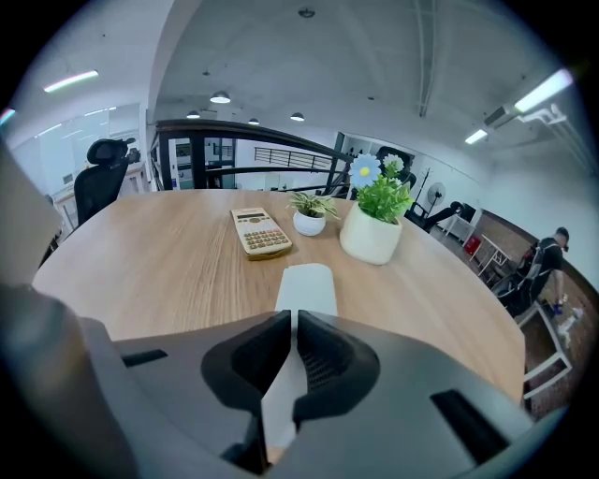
- Which is closer to the camera if you compare the surface at <346, 307> and the bigger plant pot @ <371, 234>?
= surface at <346, 307>
- Less than 12 centimeters between the lens and the surface at <386, 253>? Reply YES or NO.
= NO.
- I need to know: is the surface at <275, 246> over 9.7 centimeters from the camera? Reply YES or NO.
= YES.
- Work out how far the calculator @ <260, 230> is from the bigger plant pot @ <371, 234>. In cm, please.
= 17.8
- The surface at <284, 138> closer than the surface at <354, 273>? Reply YES or NO.
= NO.
- Report the depth value at the calculator @ <260, 230>. In cm, please.
= 22.8
- Report the depth value at the surface at <213, 322>. In cm, please.
= 11.2
- Estimate how far from the lens the surface at <179, 251> is. In cm, please.
= 17.4
